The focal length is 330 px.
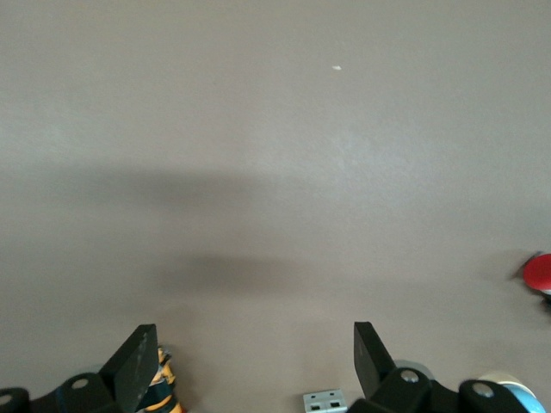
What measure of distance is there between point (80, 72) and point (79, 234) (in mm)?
137

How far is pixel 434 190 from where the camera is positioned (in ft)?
0.958

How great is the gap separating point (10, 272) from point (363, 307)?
0.315m

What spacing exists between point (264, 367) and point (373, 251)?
0.146 metres

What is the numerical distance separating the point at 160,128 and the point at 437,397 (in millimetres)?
264

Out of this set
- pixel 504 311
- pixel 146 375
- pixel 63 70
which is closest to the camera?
pixel 146 375

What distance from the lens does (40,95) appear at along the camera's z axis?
10.84 inches

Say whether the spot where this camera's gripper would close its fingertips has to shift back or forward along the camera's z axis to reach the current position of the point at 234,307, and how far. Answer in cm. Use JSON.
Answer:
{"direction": "forward", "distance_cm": 13.5}

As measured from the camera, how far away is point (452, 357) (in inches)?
12.18

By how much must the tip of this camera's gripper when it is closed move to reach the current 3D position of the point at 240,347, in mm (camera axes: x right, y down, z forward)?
(-23, 68, 139)

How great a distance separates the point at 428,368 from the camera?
1.017ft

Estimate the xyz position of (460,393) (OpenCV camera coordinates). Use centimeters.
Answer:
(5.4, 5.5, 9.8)

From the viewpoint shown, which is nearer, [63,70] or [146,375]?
[146,375]

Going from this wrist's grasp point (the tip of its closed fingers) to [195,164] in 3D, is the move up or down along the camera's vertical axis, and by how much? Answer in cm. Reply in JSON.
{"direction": "up", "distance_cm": 9.7}

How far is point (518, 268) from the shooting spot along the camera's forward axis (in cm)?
30.1

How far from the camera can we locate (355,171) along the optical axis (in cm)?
28.9

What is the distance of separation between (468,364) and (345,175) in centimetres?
21.5

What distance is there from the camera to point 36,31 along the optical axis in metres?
0.270

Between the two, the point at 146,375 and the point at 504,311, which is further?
the point at 504,311

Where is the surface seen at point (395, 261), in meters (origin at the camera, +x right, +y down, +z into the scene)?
(0.106, 0.048, 0.298)

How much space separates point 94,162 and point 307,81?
0.636 ft

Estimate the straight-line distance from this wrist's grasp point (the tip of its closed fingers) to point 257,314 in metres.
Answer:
0.141

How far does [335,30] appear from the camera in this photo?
27.6 cm

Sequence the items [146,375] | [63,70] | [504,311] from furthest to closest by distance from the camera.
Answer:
1. [504,311]
2. [63,70]
3. [146,375]

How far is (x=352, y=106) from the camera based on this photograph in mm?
283

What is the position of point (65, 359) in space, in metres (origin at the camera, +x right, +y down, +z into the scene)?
(-0.193, 0.138, 0.300)

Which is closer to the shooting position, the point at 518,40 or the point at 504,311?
the point at 518,40
